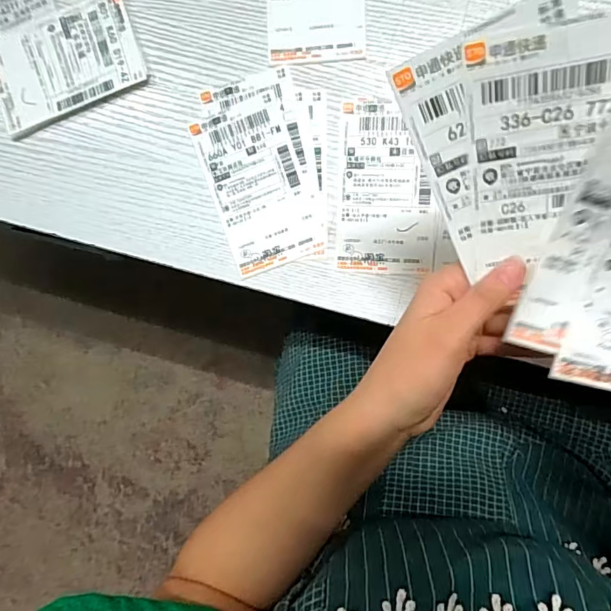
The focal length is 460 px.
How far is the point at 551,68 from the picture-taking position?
7.18 inches

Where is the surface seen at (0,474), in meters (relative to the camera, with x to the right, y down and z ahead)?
(-0.772, 0.435, 1.274)

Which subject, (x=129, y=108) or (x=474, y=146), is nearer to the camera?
(x=474, y=146)

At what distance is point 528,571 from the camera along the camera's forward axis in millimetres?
236

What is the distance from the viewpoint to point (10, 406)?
4.178 ft

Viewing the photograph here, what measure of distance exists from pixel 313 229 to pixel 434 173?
15.7 centimetres

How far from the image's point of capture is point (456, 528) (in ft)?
1.133

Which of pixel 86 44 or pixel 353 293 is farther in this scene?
pixel 86 44

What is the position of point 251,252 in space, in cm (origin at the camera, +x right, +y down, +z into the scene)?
(-4.1, -4.3, 37.7)

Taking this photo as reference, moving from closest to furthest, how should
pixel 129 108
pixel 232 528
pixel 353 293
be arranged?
pixel 232 528 → pixel 353 293 → pixel 129 108

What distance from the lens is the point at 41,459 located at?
4.267 ft

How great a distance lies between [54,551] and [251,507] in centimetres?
125.6

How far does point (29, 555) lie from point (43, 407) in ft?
1.374

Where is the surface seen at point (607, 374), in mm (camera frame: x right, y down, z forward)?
(163, 37, 229)

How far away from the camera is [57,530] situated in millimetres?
1228

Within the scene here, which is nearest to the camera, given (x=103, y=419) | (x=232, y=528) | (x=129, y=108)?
(x=232, y=528)

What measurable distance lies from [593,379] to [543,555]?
10.4 centimetres

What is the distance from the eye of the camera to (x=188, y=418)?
114.0 cm

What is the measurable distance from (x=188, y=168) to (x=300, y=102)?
105mm

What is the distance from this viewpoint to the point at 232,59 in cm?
37.3

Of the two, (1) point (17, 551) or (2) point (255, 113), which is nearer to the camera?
(2) point (255, 113)

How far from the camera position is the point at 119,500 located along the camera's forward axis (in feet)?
3.908

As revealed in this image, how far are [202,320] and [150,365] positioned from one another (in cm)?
19.0
